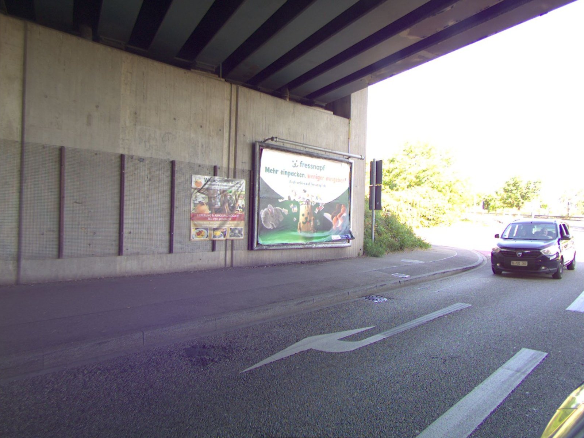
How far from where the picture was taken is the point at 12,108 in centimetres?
625

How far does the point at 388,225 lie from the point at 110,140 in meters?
12.9

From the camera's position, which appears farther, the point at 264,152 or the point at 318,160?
the point at 318,160

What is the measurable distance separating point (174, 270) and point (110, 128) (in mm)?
3146

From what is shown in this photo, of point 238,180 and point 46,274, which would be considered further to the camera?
point 238,180

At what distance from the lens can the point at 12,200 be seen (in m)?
6.27

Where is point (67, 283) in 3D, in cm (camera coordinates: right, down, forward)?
(-404, 111, 652)

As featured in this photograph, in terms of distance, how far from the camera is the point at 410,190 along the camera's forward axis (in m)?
51.5

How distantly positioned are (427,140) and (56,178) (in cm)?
6157

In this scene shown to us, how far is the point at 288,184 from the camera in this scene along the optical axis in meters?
10.1

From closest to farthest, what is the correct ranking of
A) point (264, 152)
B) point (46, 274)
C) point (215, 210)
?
1. point (46, 274)
2. point (215, 210)
3. point (264, 152)

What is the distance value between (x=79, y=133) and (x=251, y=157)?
395 centimetres

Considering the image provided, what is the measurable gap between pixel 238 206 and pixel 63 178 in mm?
3834

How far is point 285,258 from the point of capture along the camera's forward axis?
1022cm

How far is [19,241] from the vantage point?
20.8 ft

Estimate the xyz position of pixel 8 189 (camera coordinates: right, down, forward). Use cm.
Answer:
(-489, -48, 623)

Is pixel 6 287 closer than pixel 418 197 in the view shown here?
Yes

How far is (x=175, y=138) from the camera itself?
808 centimetres

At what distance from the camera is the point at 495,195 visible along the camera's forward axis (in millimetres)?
61123

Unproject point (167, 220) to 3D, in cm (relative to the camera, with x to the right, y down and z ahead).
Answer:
(-275, 3, 801)

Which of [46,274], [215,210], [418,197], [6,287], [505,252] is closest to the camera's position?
[6,287]

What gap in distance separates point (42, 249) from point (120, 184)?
69.9 inches

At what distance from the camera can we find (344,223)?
38.0 ft
